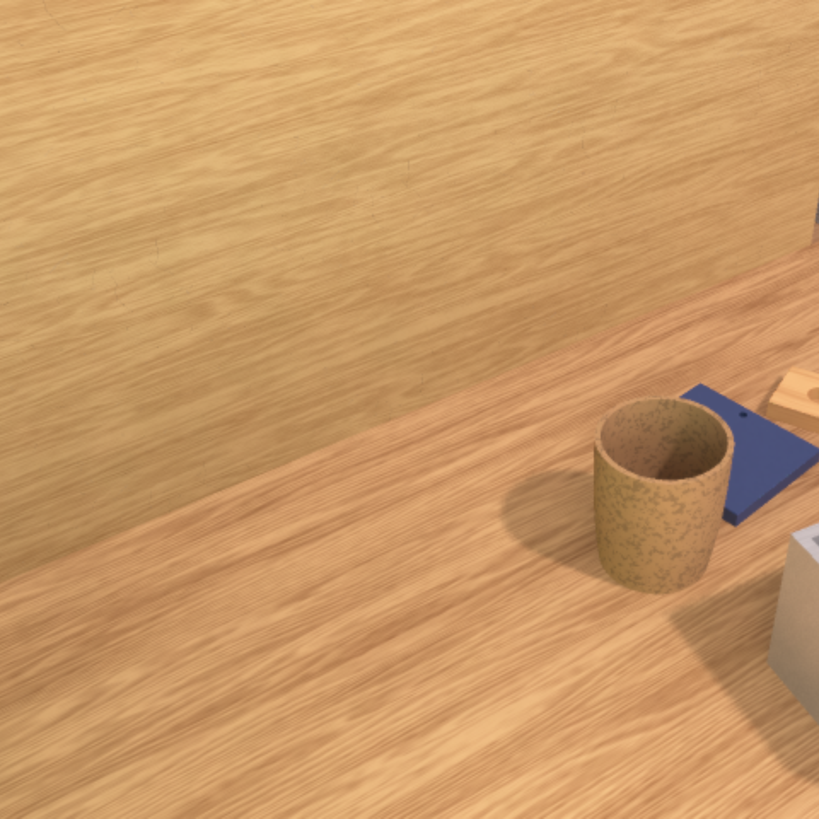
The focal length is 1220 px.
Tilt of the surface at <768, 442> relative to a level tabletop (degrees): 0
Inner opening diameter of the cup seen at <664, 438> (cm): 7
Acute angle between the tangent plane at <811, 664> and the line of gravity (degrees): 0
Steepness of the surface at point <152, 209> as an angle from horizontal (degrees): 90
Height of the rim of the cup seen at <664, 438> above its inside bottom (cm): 9
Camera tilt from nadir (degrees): 52
